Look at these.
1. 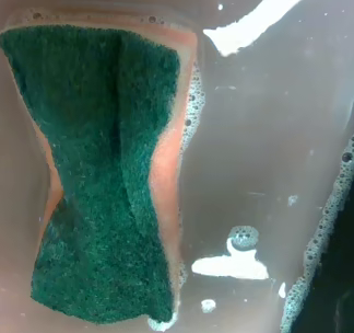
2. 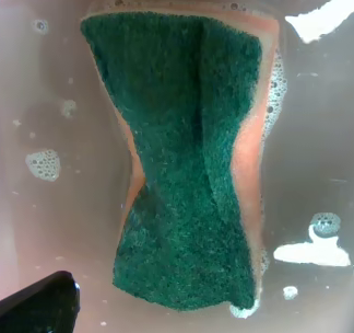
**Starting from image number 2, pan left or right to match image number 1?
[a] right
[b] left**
a

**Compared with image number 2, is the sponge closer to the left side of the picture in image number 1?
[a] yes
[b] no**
a

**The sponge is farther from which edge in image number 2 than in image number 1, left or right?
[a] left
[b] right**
a

